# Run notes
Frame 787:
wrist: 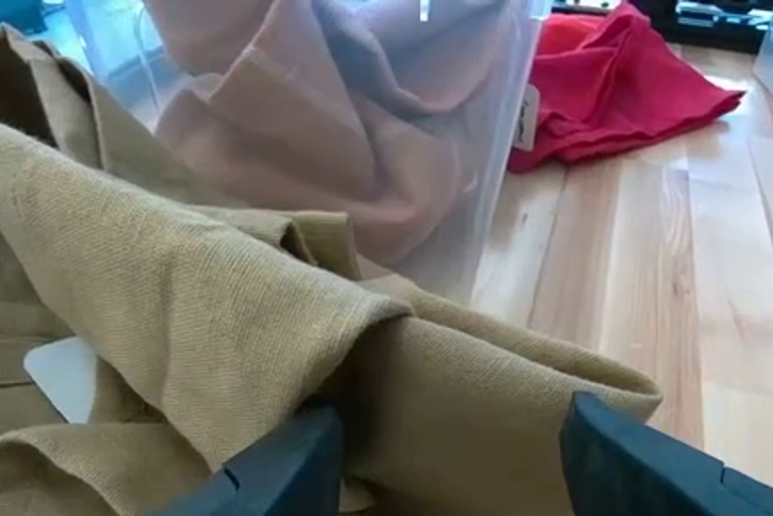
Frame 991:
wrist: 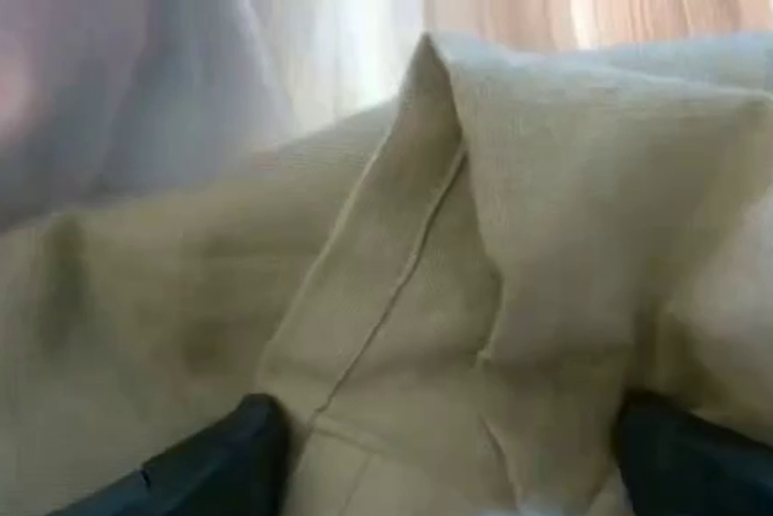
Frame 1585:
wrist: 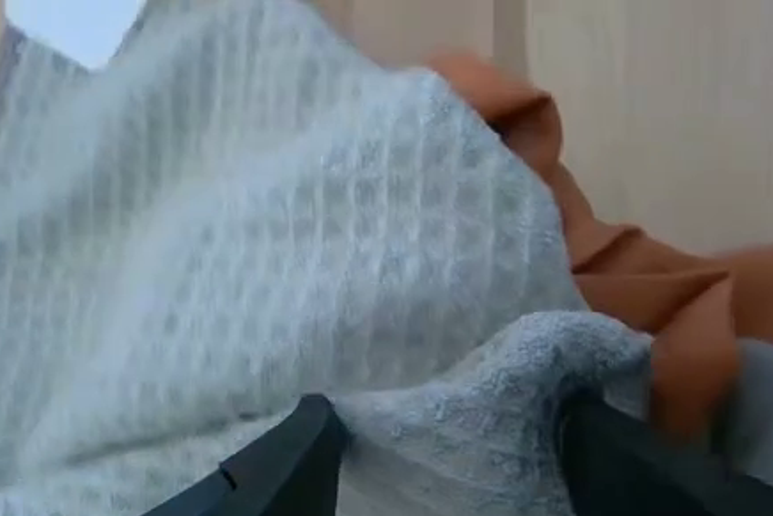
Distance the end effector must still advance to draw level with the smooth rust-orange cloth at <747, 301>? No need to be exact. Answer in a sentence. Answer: Projected onto the approach axis, the distance from the fingertips to the smooth rust-orange cloth at <747, 301> comes to 7 centimeters.
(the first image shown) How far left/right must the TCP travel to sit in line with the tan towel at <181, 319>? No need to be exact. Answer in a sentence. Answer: Centering the tool tip on the tan towel at <181, 319> calls for a sideways translation of 6 centimeters left.
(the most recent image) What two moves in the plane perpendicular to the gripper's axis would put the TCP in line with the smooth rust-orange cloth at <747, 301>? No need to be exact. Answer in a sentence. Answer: The planar move that aligns the end effector with the smooth rust-orange cloth at <747, 301> is 10 centimeters right and 0 centimeters up.
